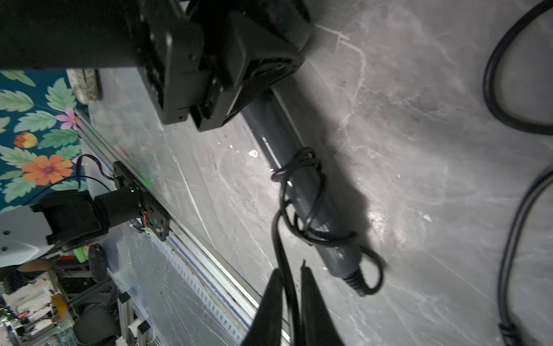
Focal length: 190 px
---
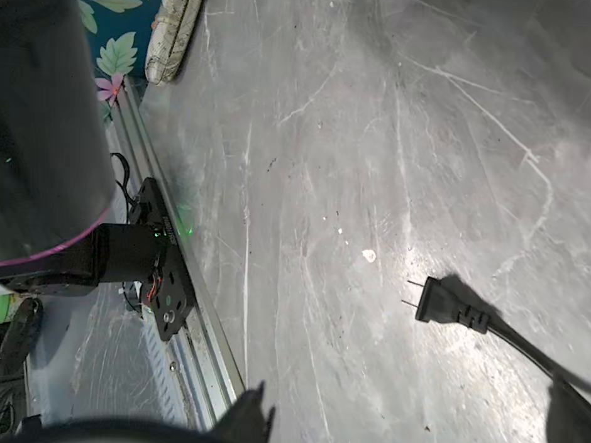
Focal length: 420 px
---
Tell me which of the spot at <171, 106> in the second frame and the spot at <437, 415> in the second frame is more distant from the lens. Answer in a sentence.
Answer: The spot at <171, 106> in the second frame lies farther out.
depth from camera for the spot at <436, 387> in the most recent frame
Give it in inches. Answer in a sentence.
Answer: Its depth is about 10.7 inches.
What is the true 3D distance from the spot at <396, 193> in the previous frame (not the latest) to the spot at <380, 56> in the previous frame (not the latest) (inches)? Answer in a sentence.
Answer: It comes to 4.0 inches.
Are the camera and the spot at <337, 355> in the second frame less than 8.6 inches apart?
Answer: no
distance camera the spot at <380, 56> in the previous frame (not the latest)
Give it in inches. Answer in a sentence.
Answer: Its depth is about 5.7 inches.
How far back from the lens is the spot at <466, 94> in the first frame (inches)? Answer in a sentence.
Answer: The spot at <466, 94> in the first frame sits about 5.0 inches away.
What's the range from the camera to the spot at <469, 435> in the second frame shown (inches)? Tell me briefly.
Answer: Looks like 9.9 inches.
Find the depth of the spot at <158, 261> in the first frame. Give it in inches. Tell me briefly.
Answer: About 18.1 inches from the camera.
